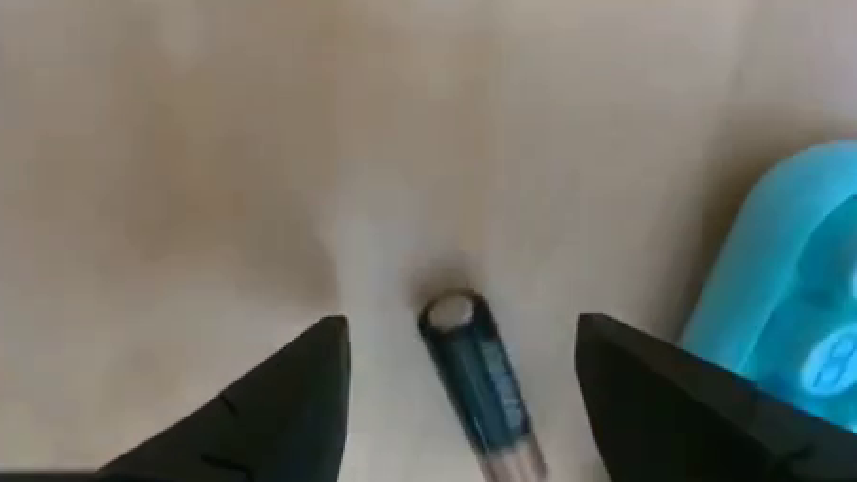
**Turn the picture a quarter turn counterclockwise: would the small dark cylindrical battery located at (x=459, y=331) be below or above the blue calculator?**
Below

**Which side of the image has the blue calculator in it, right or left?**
Right

